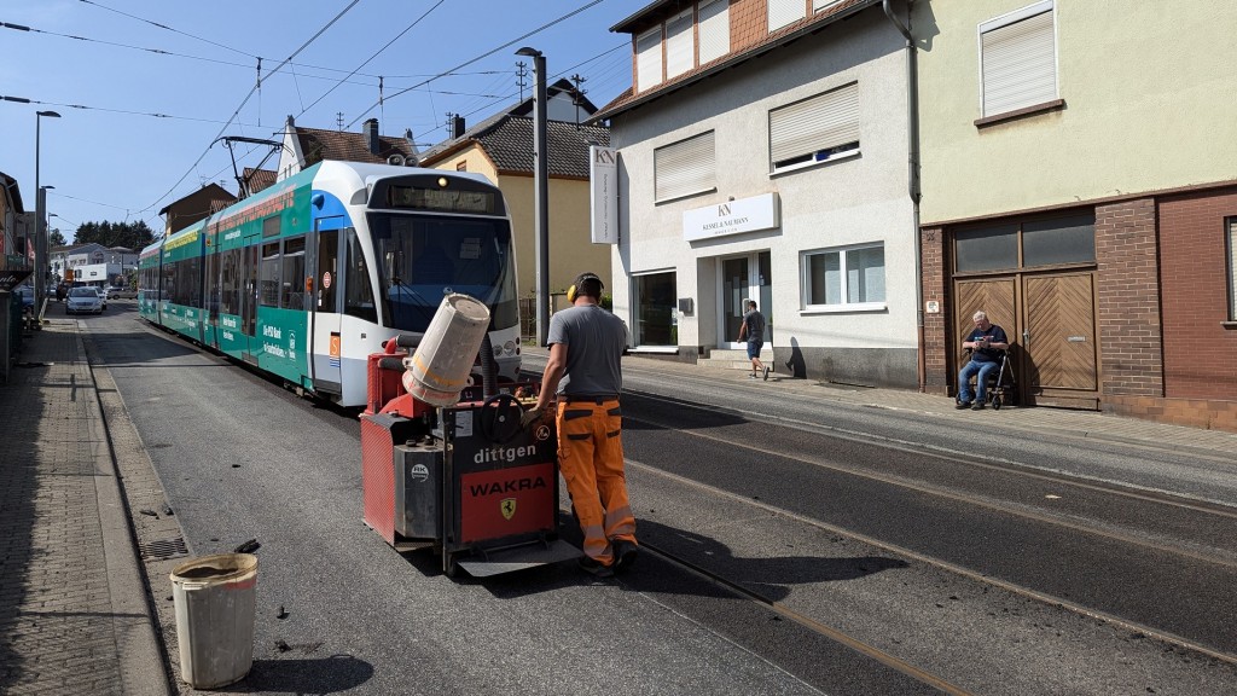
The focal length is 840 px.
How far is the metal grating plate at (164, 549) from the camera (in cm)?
569.1
